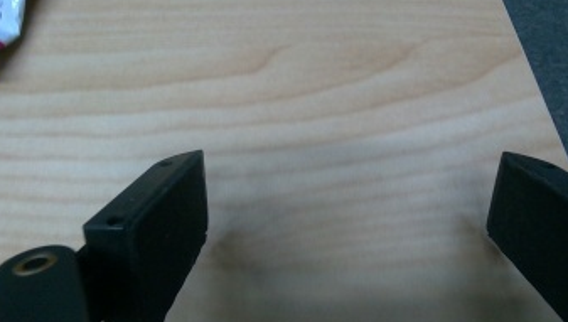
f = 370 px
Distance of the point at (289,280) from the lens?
4.0 in
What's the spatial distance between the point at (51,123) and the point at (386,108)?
4.7 in
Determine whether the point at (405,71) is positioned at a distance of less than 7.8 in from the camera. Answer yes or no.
Yes
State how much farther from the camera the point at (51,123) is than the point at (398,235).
1.2 in
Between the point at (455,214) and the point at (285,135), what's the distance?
2.3 in
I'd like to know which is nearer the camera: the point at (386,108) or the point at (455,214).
The point at (455,214)
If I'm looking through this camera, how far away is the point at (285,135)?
4.9 in
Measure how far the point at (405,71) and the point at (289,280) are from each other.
3.4 in
